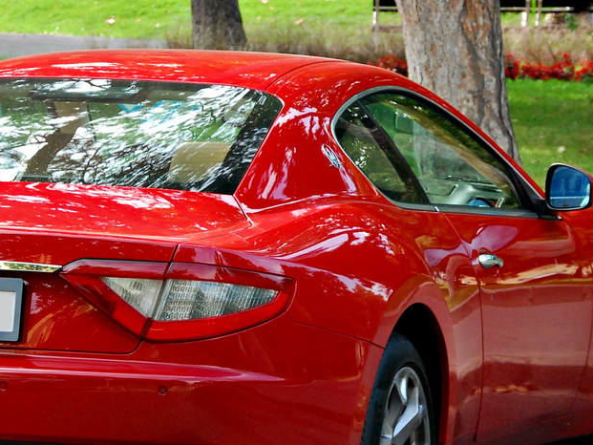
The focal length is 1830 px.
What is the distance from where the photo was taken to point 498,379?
5.57m

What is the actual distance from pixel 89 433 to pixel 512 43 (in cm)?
1955

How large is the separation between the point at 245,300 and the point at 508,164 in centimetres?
206

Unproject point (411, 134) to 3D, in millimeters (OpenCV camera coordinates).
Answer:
(357, -275, 5700)

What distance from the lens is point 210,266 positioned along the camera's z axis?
13.8 feet

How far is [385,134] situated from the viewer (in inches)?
214

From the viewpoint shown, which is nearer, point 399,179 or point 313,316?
point 313,316

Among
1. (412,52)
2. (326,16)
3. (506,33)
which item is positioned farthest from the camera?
(326,16)

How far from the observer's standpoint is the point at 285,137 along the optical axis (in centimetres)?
488

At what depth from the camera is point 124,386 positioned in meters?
4.13

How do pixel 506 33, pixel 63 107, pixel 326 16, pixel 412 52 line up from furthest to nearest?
pixel 326 16
pixel 506 33
pixel 412 52
pixel 63 107

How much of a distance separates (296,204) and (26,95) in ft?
3.19

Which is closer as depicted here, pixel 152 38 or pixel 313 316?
pixel 313 316

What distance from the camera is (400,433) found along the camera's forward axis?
4.84 m

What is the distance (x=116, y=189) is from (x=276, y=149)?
474 mm

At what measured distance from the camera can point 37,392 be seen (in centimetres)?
414

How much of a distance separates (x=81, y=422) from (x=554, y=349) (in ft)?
7.41

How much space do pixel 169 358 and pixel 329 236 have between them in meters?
0.64

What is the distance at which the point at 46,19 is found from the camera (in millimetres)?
29960

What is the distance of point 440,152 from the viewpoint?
19.2ft

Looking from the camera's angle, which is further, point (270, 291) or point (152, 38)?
point (152, 38)

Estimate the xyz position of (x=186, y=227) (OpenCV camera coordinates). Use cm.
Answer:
(-26, 1, 431)

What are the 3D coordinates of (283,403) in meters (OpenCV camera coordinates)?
(-0.03, 0.42, 4.29)
